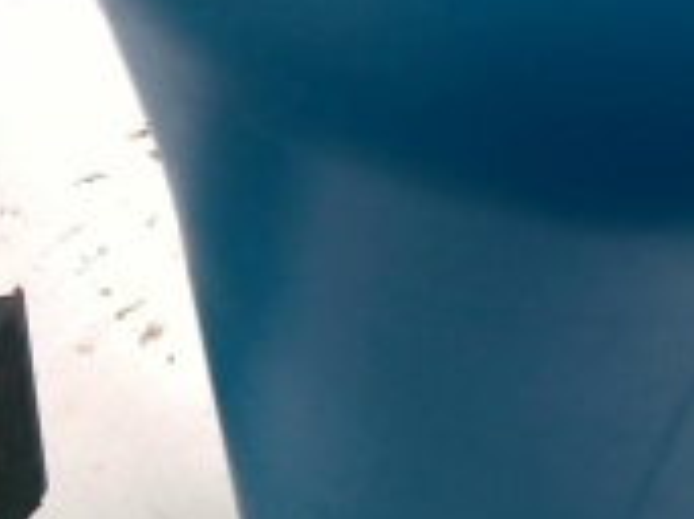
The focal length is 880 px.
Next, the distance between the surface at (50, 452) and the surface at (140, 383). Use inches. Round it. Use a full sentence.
The surface at (50, 452) and the surface at (140, 383) are 1 inch apart.
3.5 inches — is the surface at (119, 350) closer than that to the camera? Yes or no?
no
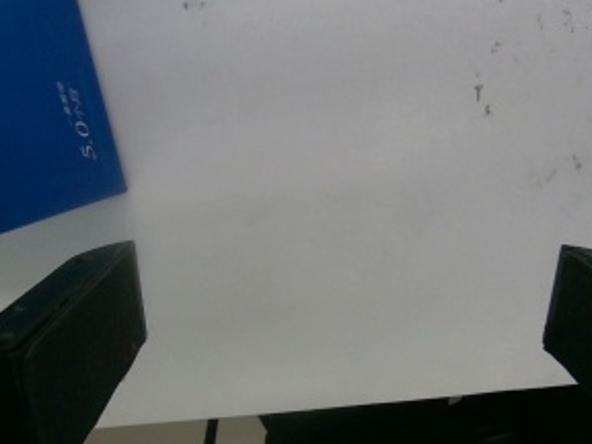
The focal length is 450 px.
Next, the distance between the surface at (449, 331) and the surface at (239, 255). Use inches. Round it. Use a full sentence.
The surface at (449, 331) and the surface at (239, 255) are 5 inches apart.
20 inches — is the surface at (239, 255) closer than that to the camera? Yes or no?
yes
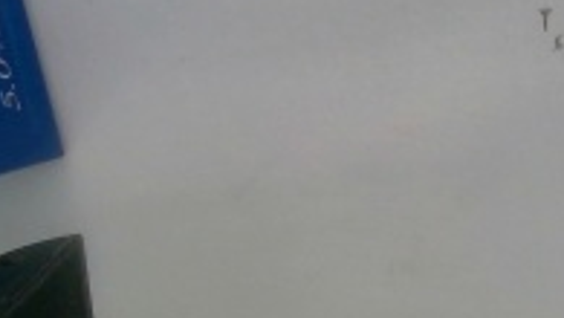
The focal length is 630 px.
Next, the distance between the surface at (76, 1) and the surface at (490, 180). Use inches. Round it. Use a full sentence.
The surface at (76, 1) and the surface at (490, 180) are 6 inches apart.
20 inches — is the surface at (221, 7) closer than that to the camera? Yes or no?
yes
